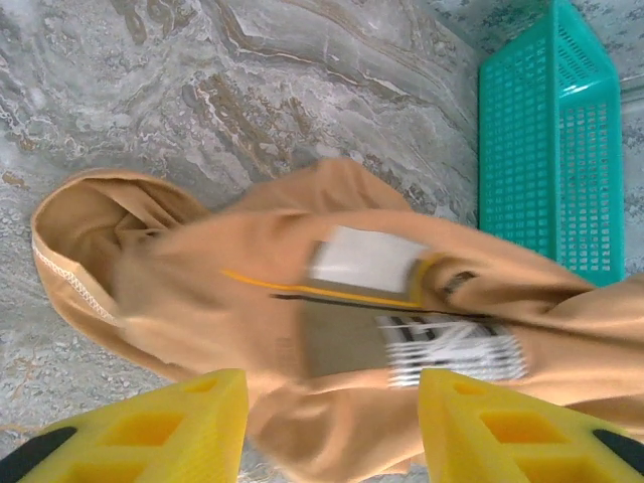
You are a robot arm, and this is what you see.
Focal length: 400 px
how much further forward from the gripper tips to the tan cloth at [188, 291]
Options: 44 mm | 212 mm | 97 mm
97 mm
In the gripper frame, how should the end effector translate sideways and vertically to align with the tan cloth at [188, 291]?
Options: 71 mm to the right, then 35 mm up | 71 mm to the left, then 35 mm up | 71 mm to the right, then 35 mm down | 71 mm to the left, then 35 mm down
71 mm to the left, then 35 mm down
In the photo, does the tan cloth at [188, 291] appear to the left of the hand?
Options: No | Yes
Yes
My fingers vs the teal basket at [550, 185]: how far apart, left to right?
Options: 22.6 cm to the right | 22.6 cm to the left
22.6 cm to the right
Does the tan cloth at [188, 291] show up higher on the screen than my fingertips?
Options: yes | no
yes
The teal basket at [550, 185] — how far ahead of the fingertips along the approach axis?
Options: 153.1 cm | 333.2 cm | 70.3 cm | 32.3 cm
32.3 cm
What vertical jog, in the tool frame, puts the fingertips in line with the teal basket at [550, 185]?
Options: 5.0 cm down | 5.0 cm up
5.0 cm down
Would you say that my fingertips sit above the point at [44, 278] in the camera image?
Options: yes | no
no
